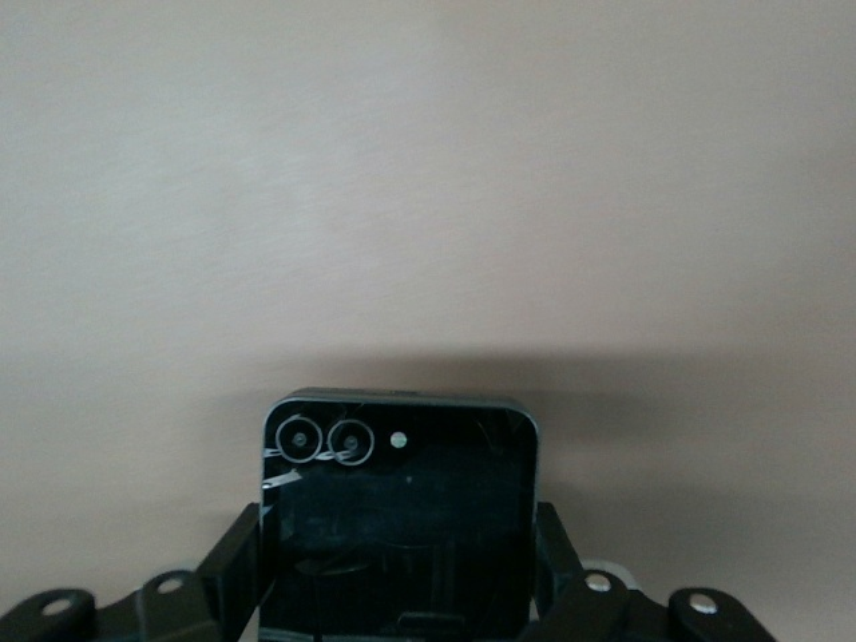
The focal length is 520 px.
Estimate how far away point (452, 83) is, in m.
0.166
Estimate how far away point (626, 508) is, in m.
0.180
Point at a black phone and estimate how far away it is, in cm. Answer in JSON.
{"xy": [399, 494], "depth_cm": 13.1}
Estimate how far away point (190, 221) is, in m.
0.165
